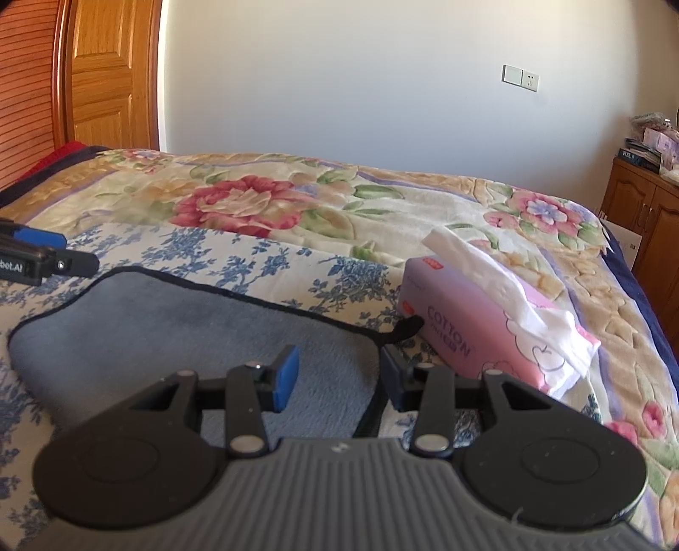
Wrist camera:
**Question:** Give me the range from the camera to the spot at pixel (418,46).
**Answer:** around 43.6 inches

**Question:** What is the depth value of the spot at pixel (125,190)?
**Answer:** around 23.5 inches

**Question:** nearer the camera? the spot at pixel (560,312) or the spot at pixel (237,301)
**Answer:** the spot at pixel (560,312)

**Question:** Quick sanity check: the spot at pixel (352,111) more than 22 inches out from the camera? Return a boolean.
**Answer:** true

**Question:** How far is the spot at pixel (353,429) from the spot at pixel (560,312)?
**Answer:** around 6.0 inches

